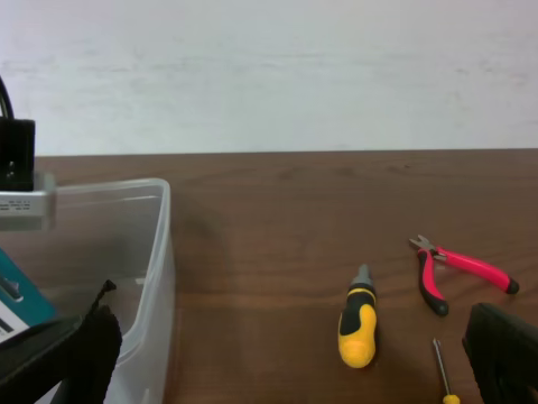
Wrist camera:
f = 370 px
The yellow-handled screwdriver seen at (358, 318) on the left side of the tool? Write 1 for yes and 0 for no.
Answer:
0
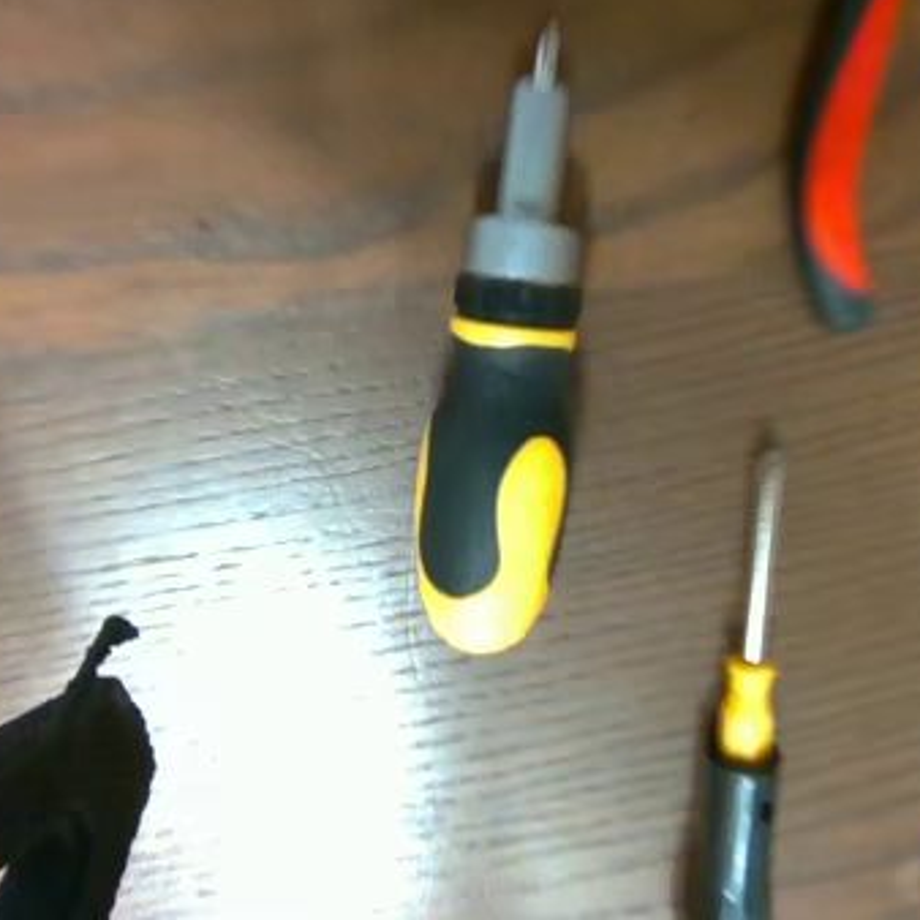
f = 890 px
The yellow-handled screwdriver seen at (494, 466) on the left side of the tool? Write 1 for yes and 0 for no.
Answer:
1
